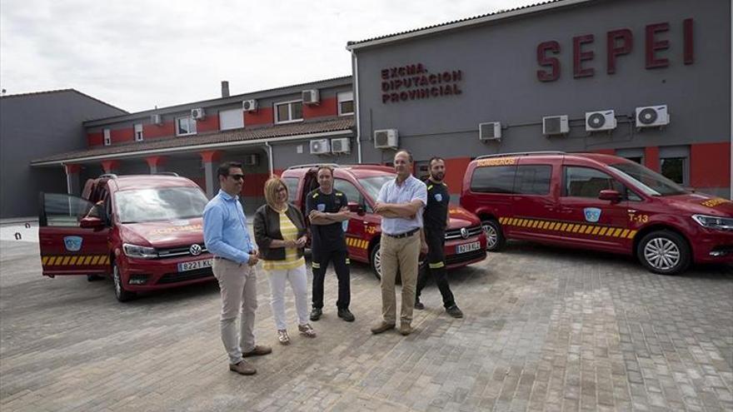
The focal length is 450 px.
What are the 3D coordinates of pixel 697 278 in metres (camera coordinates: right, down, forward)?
(4.77, 1.04, 6.52)

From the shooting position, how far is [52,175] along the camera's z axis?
29812 mm

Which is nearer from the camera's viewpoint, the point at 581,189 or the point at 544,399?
the point at 544,399

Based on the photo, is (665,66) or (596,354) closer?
(596,354)

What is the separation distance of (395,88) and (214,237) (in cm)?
1435

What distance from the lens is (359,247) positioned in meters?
7.14

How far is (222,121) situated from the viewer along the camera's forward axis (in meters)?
25.1

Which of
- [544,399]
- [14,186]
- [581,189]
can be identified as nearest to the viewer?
[544,399]

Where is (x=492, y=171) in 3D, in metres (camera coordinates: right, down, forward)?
(2.56, -0.71, 9.17)

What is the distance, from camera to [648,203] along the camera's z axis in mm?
6910

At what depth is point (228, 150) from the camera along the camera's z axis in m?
21.5

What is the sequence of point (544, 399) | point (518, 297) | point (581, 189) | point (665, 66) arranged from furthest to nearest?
point (665, 66)
point (581, 189)
point (518, 297)
point (544, 399)

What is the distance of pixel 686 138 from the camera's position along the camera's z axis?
1234 cm

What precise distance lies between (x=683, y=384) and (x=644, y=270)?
409 centimetres

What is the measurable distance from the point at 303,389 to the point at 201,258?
134 inches

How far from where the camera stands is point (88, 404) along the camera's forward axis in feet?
11.2

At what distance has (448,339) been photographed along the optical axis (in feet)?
14.6

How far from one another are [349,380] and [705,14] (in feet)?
45.5

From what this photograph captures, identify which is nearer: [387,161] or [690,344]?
[690,344]

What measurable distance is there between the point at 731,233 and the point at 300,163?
15.1 m

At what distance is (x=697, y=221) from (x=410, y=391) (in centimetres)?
546

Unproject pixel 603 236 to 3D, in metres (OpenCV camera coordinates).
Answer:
(3.88, 0.50, 7.41)

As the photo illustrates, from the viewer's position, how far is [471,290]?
625cm
